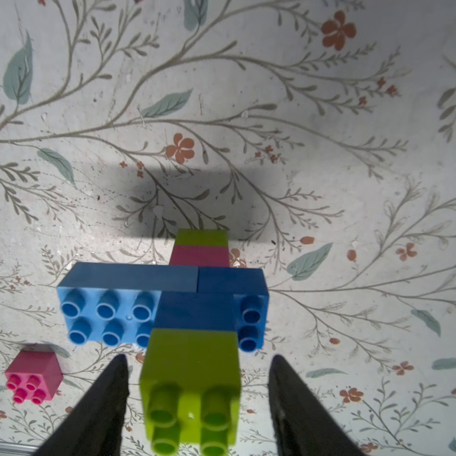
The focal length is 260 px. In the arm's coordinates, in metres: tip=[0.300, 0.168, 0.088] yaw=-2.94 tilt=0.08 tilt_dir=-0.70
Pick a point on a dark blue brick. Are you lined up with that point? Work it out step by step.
Dark blue brick: at (194, 316)
Where the gripper would land: (203, 368)
Error right in the image ≈ -0.004 m
Error up in the image ≈ 0.014 m
Image right, in the arm's axes = (cos(yaw), sin(yaw)) = (cos(-2.94), sin(-2.94)) = (-0.980, -0.200)
Image up, in the arm's axes = (-sin(yaw), cos(yaw)) = (0.200, -0.980)
Move = error right × image right + error up × image up = -0.004 × (-0.980, -0.200) + 0.014 × (0.200, -0.980) = (0.007, -0.013) m
Goal = tip + move = (0.300, 0.168) + (0.007, -0.013) = (0.307, 0.155) m
Distance to move = √(0.007² + (-0.013)²) = 0.015 m
Lined up (within 0.02 m)? 0.015 < 0.02, so yes
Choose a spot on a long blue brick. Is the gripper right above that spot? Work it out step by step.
Long blue brick: at (108, 312)
Where the gripper would land: (203, 368)
Error right in the image ≈ -0.044 m
Error up in the image ≈ 0.004 m
Image right, in the arm's axes = (cos(yaw), sin(yaw)) = (cos(-2.94), sin(-2.94)) = (-0.980, -0.200)
Image up, in the arm's axes = (-sin(yaw), cos(yaw)) = (0.200, -0.980)
Move = error right × image right + error up × image up = -0.044 × (-0.980, -0.200) + 0.004 × (0.200, -0.980) = (0.044, 0.005) m
Goal = tip + move = (0.300, 0.168) + (0.044, 0.005) = (0.344, 0.173) m
Distance to move = √(0.044² + 0.005²) = 0.044 m
Lined up (within 0.02 m)? 0.044 ≥ 0.02, so no
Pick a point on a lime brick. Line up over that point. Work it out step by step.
Lime brick: at (190, 367)
Where the gripper would land: (203, 368)
Error right in the image ≈ -0.003 m
Error up in the image ≈ 0.013 m
Image right, in the arm's axes = (cos(yaw), sin(yaw)) = (cos(-2.94), sin(-2.94)) = (-0.980, -0.200)
Image up, in the arm's axes = (-sin(yaw), cos(yaw)) = (0.200, -0.980)
Move = error right × image right + error up × image up = -0.003 × (-0.980, -0.200) + 0.013 × (0.200, -0.980) = (0.006, -0.012) m
Goal = tip + move = (0.300, 0.168) + (0.006, -0.012) = (0.306, 0.156) m
Distance to move = √(0.006² + (-0.012)²) = 0.013 m
Lined up before the move (within 0.02 m)? 0.013 < 0.02, so yes
